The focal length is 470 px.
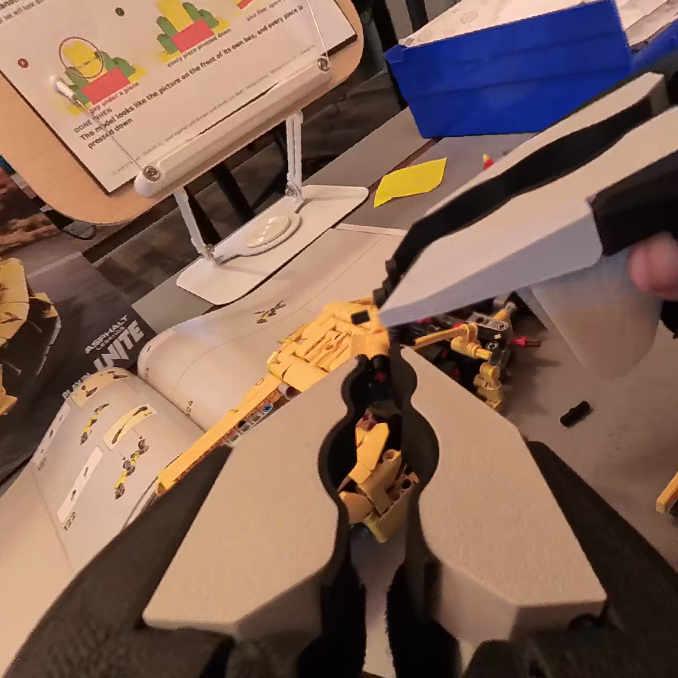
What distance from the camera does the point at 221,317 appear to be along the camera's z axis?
0.461 m

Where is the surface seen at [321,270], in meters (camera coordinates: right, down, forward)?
(-0.013, -0.062, 0.475)

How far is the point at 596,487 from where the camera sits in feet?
0.634

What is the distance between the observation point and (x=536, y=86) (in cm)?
47.2

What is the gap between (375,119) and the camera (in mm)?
3414

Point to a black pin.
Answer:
(575, 413)

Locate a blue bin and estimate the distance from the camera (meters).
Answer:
(511,80), 0.489 meters

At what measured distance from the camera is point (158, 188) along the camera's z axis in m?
0.431

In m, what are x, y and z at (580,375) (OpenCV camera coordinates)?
(0.133, 0.021, 0.244)

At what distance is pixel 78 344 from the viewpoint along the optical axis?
0.456 metres

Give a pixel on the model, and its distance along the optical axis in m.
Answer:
(310,353), 0.250 m

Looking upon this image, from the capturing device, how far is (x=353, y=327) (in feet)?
0.825

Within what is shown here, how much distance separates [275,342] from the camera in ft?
1.250
